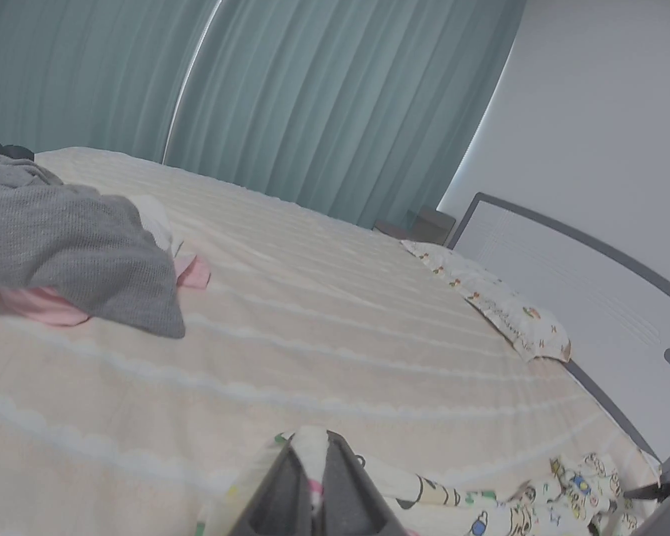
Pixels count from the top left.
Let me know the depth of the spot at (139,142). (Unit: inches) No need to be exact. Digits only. 42
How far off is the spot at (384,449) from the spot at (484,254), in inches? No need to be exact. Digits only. 50
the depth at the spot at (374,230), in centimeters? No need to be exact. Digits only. 172
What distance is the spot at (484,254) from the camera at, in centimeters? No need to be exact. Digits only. 122
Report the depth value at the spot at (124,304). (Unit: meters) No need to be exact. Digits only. 0.19
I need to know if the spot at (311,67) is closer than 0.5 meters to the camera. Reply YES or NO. NO
